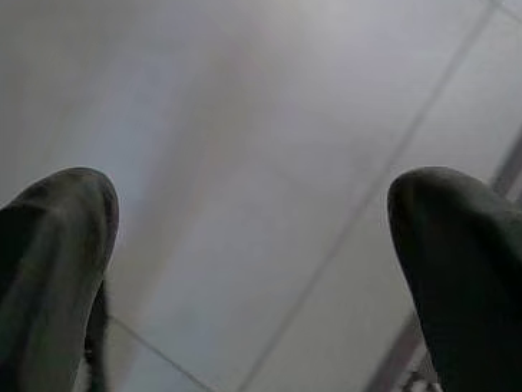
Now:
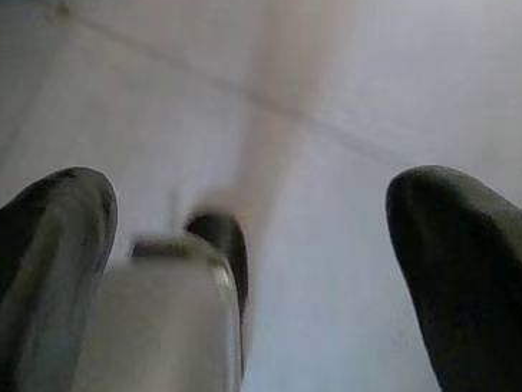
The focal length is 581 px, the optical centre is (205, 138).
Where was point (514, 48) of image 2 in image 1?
[220, 225]
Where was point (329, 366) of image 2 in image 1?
out of view
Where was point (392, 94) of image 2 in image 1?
hidden
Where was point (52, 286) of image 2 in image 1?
on the gripper
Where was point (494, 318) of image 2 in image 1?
on the gripper
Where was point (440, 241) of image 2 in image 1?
on the gripper
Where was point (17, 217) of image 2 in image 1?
on the gripper
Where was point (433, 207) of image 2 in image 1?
on the gripper
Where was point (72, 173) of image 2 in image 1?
on the gripper
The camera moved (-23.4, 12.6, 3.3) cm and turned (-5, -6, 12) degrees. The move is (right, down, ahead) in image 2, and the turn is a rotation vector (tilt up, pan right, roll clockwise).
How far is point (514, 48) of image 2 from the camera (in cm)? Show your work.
Same point in image 1: (220, 225)
Lens distortion: small
Without the rotation = (220, 225) rotated by (5, 6, -12) degrees = (293, 163)
Disparity in x = 293 - 514 = -221 px
Pixels from centre = 293 - 205 = 88 px
Depth = (focal length · move right - pixels from centre · move ahead) / disparity = (581 · (-23.4) - 88 · 3.3) / (-221) = (-13595.4 - 290.4) / (-221) = -13885.8 / (-221) = 62.8 cm
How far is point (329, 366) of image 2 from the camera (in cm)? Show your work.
Same point in image 1: out of view, so can't triangulate
Estimated depth ≈ 60.4 cm
